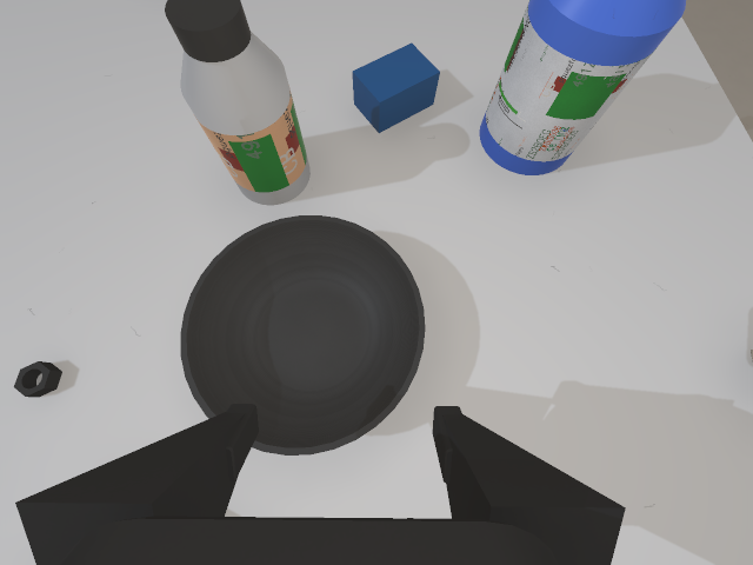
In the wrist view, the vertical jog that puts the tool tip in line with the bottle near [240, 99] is 12.0 cm up.
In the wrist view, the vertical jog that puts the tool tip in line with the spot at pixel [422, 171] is 9.2 cm up.
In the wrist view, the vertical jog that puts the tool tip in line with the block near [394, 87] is 14.6 cm up.
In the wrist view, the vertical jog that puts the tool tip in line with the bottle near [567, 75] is 13.5 cm up.
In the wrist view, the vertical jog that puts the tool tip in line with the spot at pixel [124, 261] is 3.6 cm up.
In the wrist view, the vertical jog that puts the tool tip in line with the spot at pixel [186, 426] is 4.3 cm down.
